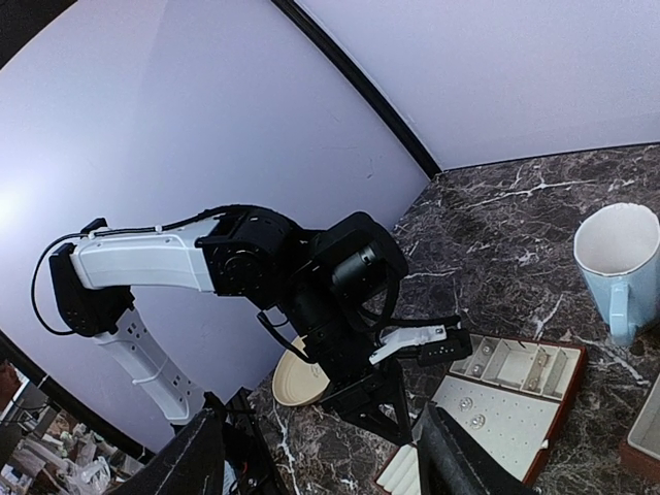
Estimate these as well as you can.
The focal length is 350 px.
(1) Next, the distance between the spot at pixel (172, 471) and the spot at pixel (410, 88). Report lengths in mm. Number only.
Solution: 811
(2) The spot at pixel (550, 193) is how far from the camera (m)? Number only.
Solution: 0.476
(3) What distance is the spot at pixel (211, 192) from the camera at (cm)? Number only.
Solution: 70.3
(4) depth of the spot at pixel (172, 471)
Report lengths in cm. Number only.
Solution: 6.1
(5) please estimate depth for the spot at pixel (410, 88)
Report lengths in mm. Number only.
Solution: 721
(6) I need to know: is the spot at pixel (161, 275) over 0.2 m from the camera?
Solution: Yes
